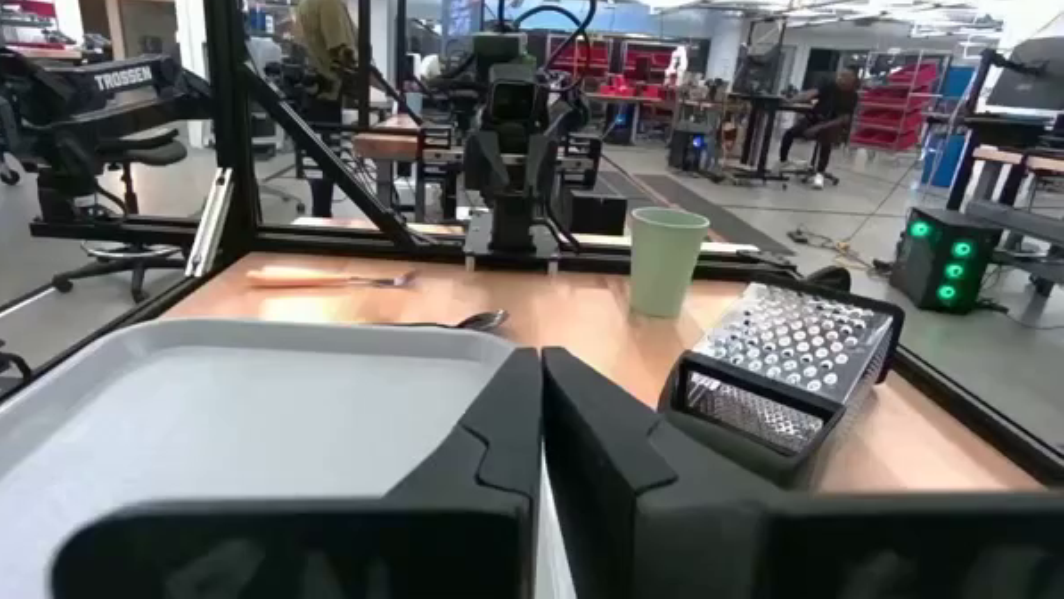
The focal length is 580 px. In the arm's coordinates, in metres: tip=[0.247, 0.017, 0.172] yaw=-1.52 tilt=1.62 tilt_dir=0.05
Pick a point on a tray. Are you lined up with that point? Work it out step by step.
Tray: pixel (198, 410)
Going straight down, the gripper lands: below the picture
Gap right in the picture ≈ -0.209 m
Gap up in the picture ≈ 0.260 m
Picture right, in the arm's axes = (cos(yaw), sin(yaw)) = (cos(-1.52), sin(-1.52)) = (0.051, -0.999)
Picture up, in the arm's axes = (-sin(yaw), cos(yaw)) = (0.999, 0.051)
Move = gap right × picture right + gap up × picture up = -0.209 × (0.051, -0.999) + 0.260 × (0.999, 0.051) = (0.249, 0.222) m
Goal = tip + move = (0.247, 0.017) + (0.249, 0.222) = (0.496, 0.239) m
Length of the move = √(0.249² + 0.222²) = 0.334 m
Lined up (within 0.02 m)? 0.334 ≥ 0.02, so no
